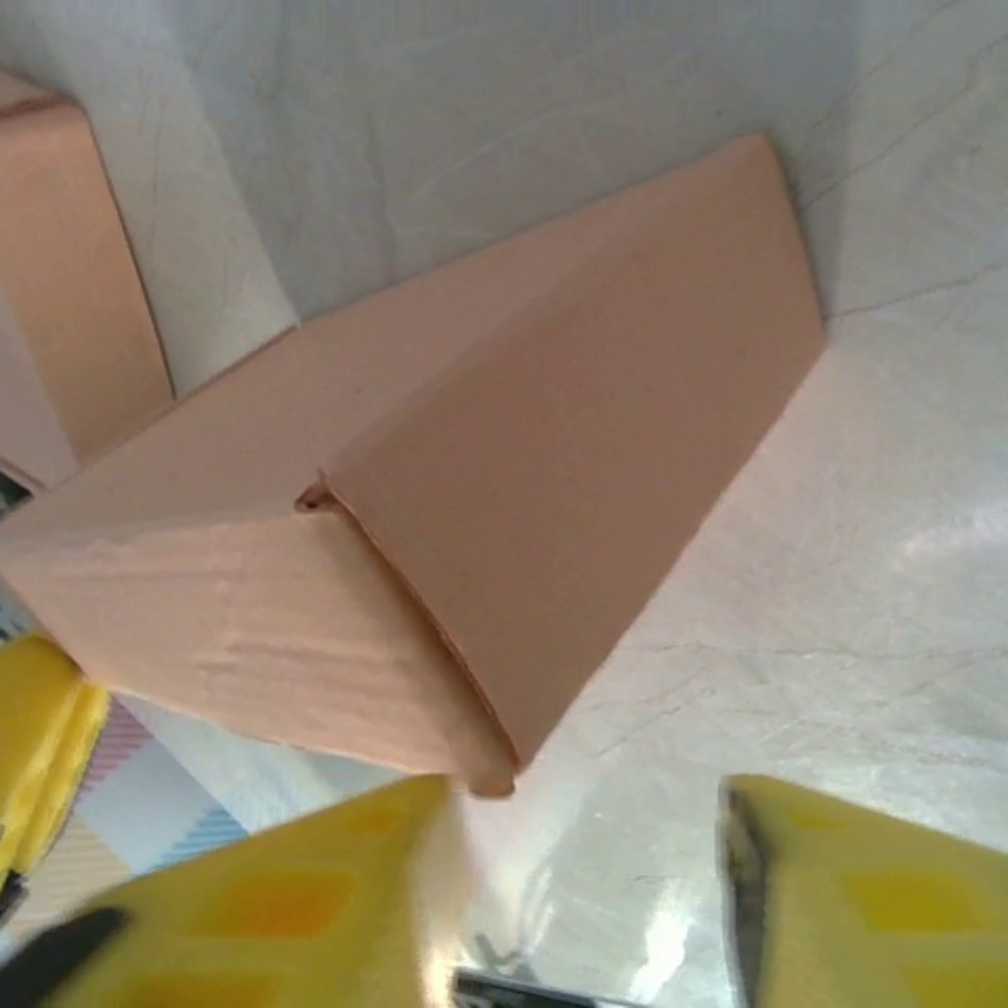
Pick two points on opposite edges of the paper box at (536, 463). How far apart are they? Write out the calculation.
True span ~ 13.8 cm
Edge pixels: (172, 706), (812, 280)
Span in the image = sqrt((812 - 172)**2 + (706 - 280)**2) = 769 px
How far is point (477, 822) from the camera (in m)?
0.40
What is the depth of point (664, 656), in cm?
23.7
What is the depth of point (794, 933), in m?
0.07
